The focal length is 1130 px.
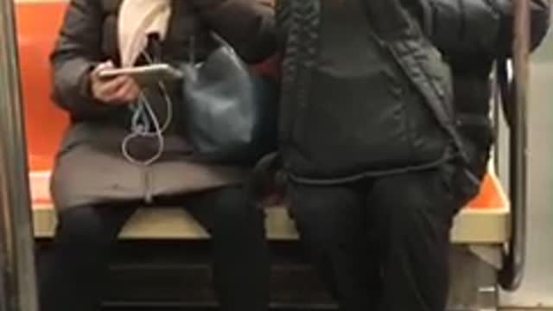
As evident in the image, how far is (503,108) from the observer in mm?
2412

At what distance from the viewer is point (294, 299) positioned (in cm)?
274

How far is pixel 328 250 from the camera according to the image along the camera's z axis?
2.30m

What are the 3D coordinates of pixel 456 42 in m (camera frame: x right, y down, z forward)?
(0.37, -0.23, 2.34)

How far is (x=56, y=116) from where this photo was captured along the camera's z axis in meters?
2.86

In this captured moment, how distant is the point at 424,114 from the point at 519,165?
23 cm

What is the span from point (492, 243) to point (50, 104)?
1163 mm

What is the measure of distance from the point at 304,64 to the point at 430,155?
1.03 feet

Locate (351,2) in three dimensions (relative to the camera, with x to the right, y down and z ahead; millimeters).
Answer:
(151, -310, 2291)

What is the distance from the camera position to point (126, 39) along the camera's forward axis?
248cm

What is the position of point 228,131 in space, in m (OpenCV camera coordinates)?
(-0.10, -0.05, 2.36)

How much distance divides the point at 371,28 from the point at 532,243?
1.12 metres

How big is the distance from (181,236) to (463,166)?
614mm

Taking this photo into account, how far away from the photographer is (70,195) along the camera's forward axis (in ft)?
7.75

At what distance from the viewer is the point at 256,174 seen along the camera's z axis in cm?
239

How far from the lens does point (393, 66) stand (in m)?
2.24

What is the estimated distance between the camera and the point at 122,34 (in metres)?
2.49

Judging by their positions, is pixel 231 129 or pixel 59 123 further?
pixel 59 123

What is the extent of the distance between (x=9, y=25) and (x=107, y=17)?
1.49 metres

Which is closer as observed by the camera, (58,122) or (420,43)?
(420,43)
